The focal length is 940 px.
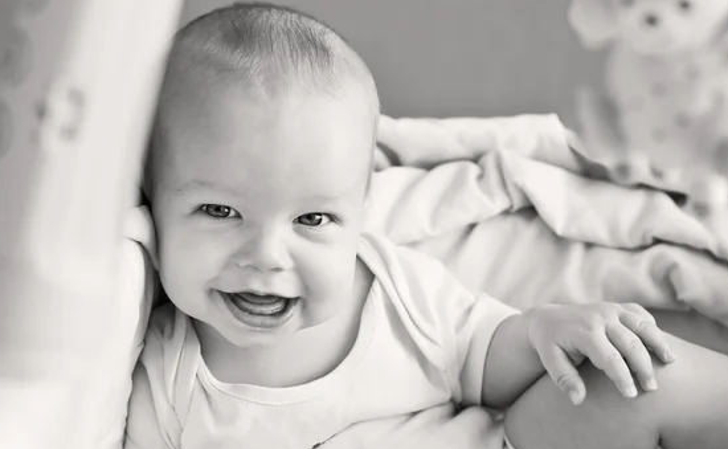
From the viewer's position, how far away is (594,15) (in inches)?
16.1

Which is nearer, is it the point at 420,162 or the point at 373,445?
the point at 373,445

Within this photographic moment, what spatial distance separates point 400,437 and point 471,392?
8 centimetres

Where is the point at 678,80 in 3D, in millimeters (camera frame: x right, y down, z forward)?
(140, -64, 417)

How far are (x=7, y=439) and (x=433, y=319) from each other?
0.43 metres

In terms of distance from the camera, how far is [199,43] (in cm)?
64

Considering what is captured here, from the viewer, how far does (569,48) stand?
498 mm

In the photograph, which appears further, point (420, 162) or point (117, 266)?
point (420, 162)

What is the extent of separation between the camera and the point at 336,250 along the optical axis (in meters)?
0.67

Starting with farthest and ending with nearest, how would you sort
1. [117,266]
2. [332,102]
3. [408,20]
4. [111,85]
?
1. [408,20]
2. [332,102]
3. [117,266]
4. [111,85]

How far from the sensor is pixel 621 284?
88 cm

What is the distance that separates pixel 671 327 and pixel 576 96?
1.61ft

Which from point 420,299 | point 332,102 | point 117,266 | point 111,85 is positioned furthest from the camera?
point 420,299

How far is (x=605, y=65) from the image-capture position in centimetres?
42

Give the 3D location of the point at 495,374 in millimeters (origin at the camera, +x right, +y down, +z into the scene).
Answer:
(109, 124, 776)

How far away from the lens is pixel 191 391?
0.71 metres

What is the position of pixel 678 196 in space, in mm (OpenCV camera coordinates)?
(310, -27, 924)

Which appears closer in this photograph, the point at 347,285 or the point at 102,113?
the point at 102,113

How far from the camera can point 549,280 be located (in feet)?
2.96

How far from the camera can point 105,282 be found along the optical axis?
41 cm

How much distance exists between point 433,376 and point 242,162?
10.6 inches

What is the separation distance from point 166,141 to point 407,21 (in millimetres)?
363

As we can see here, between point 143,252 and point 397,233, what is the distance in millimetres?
308
